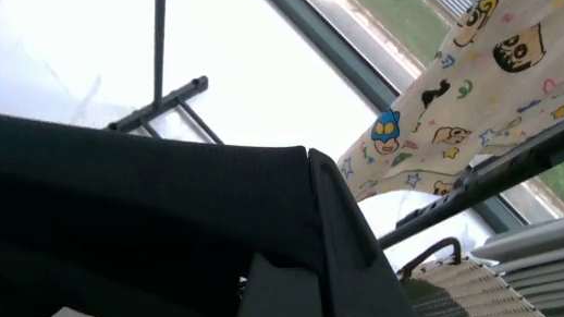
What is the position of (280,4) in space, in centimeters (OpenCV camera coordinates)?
(-0.7, -57.4, 132.8)

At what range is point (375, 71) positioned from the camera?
126.6cm

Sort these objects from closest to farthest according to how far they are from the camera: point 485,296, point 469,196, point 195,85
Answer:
1. point 469,196
2. point 485,296
3. point 195,85

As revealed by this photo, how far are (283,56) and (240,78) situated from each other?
0.661 feet

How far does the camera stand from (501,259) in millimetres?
1188

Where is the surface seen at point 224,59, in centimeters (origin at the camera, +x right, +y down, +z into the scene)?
(-18.8, -32.4, 115.6)

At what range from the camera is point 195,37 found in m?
1.15

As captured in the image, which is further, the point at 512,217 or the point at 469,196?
the point at 512,217

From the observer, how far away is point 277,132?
3.547 ft

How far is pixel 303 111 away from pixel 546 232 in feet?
2.72

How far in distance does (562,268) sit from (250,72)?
3.710 feet

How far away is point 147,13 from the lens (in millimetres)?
1142

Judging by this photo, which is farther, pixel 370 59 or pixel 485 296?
pixel 370 59

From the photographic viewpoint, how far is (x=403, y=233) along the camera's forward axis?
663mm

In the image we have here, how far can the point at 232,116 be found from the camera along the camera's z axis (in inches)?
41.76

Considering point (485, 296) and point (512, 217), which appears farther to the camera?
point (512, 217)

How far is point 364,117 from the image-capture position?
1.21m

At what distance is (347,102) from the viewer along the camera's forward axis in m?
1.22

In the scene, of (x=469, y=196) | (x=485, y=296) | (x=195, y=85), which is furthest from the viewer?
(x=195, y=85)

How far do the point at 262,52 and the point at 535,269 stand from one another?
112.9 cm

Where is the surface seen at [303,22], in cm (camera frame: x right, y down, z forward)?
(7.7, -49.9, 130.4)

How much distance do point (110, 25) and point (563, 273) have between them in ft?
5.14

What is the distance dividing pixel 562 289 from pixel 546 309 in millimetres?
107
